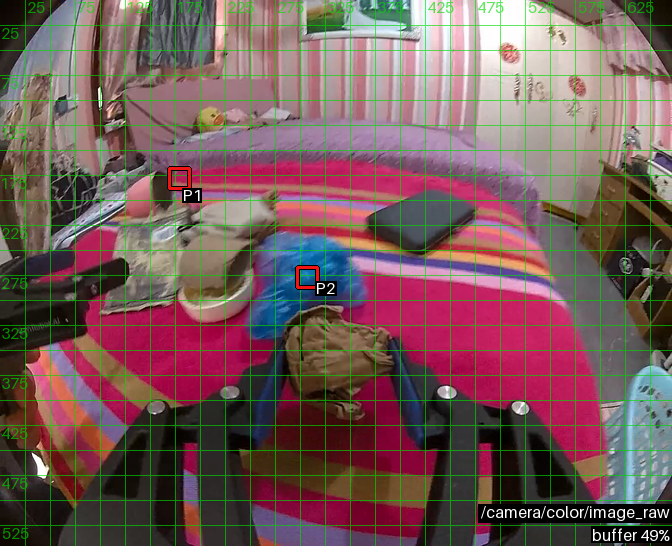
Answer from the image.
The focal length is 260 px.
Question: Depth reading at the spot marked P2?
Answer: 16.5 cm

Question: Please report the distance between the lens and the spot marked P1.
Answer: 46.2 cm

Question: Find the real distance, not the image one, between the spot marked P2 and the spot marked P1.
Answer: 49.0 cm

